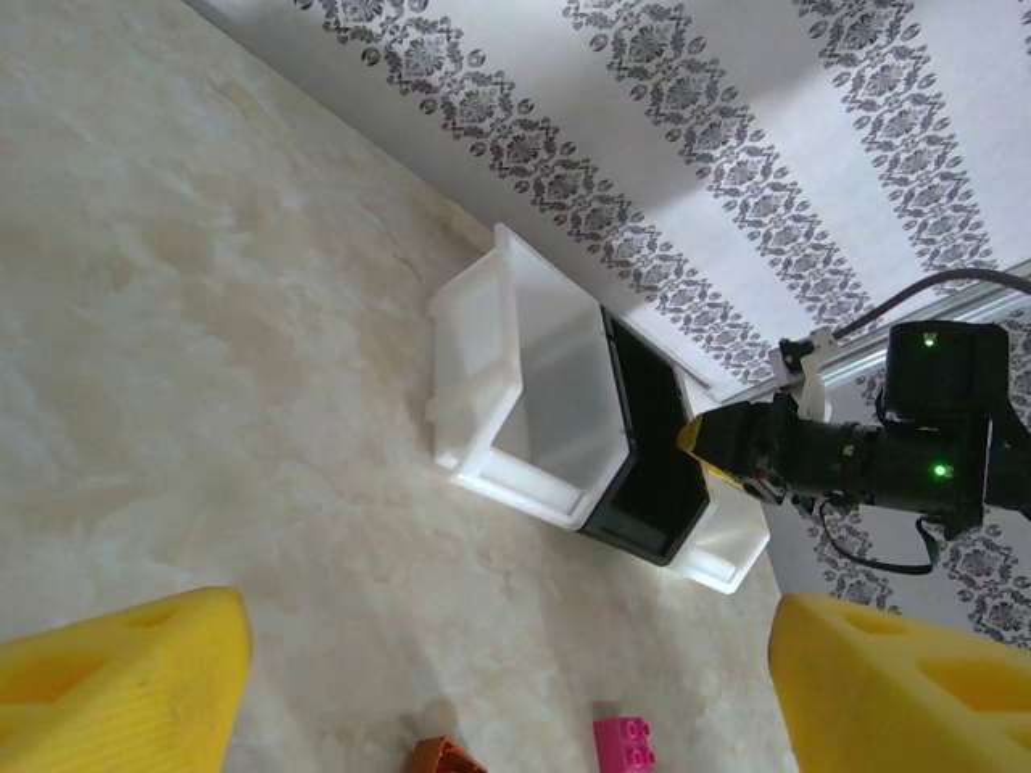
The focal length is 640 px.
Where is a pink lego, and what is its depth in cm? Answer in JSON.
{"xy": [621, 736], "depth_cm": 39.3}
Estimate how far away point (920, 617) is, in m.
0.735
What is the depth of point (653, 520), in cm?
47.7
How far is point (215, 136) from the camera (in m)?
0.380
